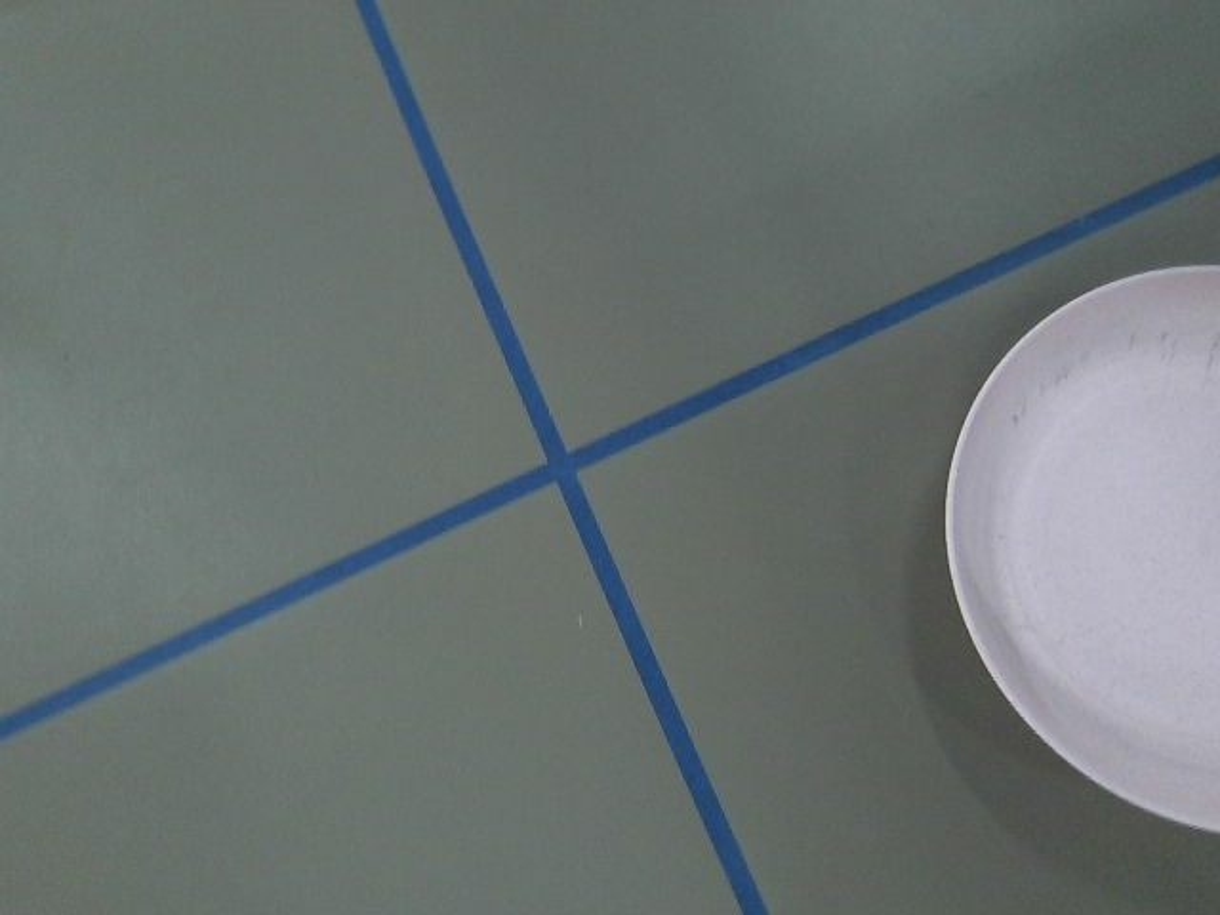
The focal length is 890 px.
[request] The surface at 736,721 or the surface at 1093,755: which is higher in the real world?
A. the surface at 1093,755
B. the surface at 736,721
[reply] A
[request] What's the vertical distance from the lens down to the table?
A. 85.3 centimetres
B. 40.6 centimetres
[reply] B
